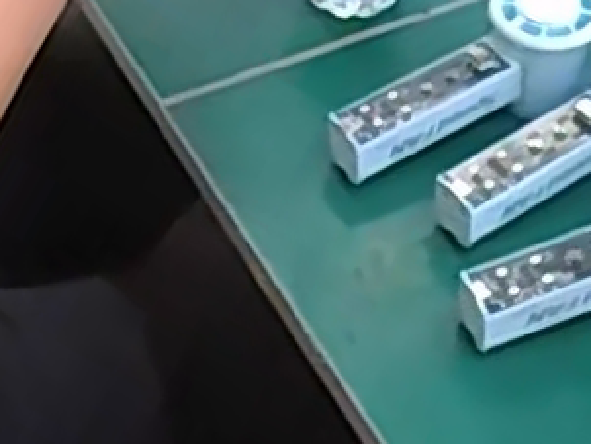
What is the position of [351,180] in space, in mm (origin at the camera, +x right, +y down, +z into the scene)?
(28, -20, 631)

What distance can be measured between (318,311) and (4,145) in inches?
15.72

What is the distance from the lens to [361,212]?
0.623 metres

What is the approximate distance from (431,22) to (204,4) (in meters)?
0.133

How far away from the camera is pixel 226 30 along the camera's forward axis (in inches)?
28.88

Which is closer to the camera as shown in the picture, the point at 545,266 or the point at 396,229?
the point at 545,266

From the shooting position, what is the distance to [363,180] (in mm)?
630

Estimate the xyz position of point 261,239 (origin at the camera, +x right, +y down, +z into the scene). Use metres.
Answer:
(-0.016, 0.008, 0.607)

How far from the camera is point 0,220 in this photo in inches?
36.09

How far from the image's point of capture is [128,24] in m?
0.733

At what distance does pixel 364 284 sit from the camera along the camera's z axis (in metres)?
0.589

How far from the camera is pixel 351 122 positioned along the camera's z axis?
0.611m

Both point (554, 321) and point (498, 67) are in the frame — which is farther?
point (498, 67)

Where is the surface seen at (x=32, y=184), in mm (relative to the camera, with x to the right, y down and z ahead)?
(-187, -27, 922)

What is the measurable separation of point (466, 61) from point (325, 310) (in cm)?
15.0

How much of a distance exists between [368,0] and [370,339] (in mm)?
241

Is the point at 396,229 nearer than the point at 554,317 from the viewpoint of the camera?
No

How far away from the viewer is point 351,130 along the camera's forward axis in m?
0.609

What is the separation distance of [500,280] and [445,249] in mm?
63

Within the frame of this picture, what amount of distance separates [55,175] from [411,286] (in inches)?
16.19

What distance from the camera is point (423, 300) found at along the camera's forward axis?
58.4 cm
